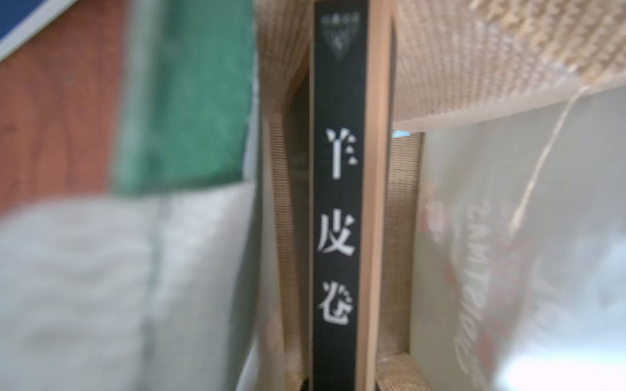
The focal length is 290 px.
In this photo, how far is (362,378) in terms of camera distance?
0.056 m

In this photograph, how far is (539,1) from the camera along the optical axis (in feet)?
0.174

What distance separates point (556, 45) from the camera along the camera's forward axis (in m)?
0.061

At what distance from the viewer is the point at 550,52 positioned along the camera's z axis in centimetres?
6.3

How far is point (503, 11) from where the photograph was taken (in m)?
0.056

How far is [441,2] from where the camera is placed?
5.8cm

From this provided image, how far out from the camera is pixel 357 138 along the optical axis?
56 millimetres
